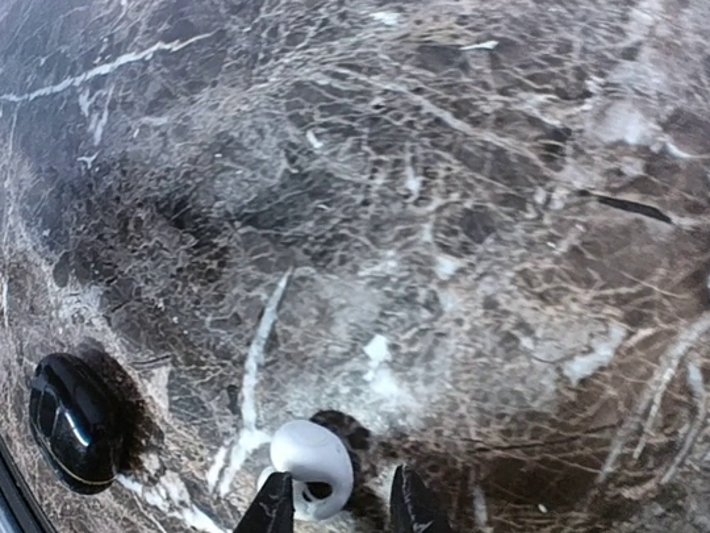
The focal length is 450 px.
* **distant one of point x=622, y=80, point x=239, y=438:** Point x=239, y=438.
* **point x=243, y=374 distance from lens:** 12.0 cm.
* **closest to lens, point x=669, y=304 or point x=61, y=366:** Point x=669, y=304.
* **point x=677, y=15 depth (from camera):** 7.7 cm.
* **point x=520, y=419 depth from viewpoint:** 8.7 cm.
